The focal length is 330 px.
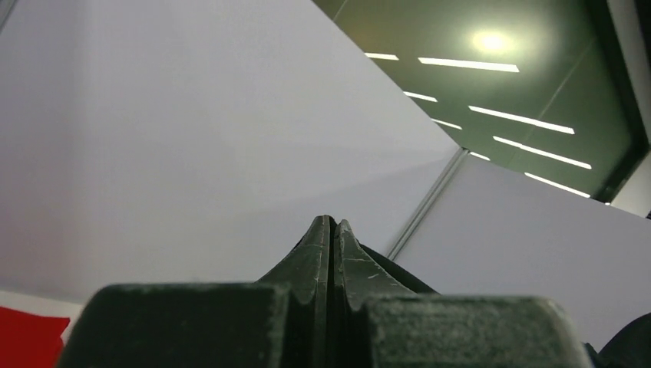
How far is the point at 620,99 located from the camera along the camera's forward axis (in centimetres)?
242.0

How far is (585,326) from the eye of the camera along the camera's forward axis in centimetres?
79.8

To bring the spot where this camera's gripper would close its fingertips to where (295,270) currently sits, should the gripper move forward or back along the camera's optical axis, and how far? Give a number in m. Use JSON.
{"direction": "back", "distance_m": 0.062}

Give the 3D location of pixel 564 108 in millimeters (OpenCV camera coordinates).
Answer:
(1831, -593, 2572)

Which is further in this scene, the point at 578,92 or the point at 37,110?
the point at 578,92

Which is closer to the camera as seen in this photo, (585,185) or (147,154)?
(147,154)

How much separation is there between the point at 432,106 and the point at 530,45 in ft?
3.165

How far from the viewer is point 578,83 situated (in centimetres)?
239.6

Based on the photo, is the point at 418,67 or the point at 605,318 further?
the point at 418,67

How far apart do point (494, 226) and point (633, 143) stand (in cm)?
266.8

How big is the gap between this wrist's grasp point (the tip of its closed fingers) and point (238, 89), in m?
0.734

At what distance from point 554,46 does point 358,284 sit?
2.803 meters

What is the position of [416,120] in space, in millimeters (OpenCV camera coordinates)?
(277, -205, 1075)

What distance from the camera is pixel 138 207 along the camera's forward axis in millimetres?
805

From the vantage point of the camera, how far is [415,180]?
1.183 metres

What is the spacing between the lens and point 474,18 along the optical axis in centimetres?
226.4

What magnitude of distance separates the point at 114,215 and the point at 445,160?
3.424 ft

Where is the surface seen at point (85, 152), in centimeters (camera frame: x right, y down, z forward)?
(-53.5, -6.8, 71.5)

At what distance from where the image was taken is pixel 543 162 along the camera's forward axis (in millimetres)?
3066

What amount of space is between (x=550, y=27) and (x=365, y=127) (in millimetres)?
1950

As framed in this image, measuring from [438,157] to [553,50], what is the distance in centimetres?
176.5

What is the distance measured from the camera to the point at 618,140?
2.676 m

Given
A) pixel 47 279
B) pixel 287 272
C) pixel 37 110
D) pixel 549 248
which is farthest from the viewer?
pixel 549 248

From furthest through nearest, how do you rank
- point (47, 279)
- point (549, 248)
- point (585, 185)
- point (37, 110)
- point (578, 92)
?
point (585, 185) → point (578, 92) → point (549, 248) → point (47, 279) → point (37, 110)

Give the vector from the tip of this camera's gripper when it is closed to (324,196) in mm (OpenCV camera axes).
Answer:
(-21, 20, 886)

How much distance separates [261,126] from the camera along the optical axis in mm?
864

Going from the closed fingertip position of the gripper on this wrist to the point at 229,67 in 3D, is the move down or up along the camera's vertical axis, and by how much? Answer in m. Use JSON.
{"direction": "up", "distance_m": 0.292}
